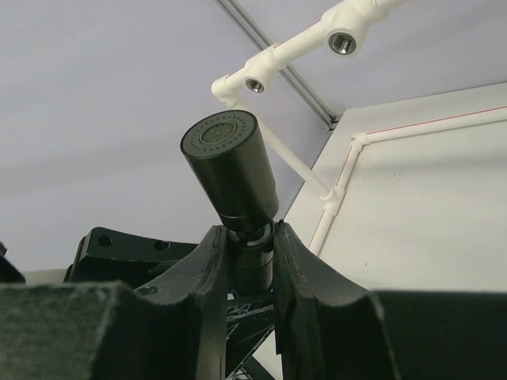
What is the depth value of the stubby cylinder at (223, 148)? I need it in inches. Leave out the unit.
4.0
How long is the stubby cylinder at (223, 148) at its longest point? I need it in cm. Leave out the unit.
4.8
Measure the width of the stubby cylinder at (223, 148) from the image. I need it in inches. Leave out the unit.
1.0
